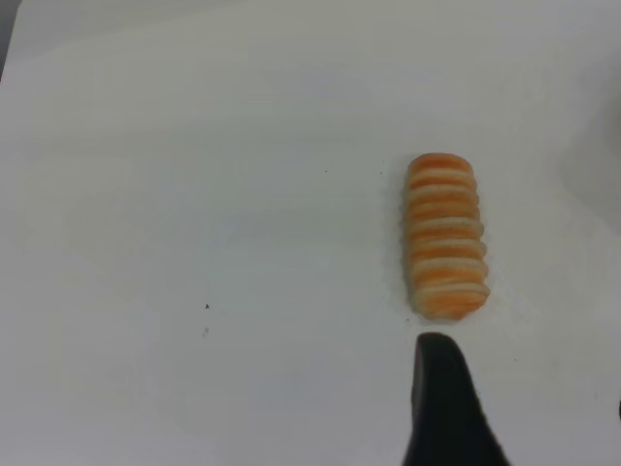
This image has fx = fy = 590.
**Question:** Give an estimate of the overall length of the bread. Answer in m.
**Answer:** The estimated length of the bread is 0.144 m.

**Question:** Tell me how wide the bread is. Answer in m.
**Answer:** The bread is approximately 0.065 m in width.

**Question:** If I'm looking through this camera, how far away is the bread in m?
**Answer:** The bread appears at a camera distance of 0.475 m.

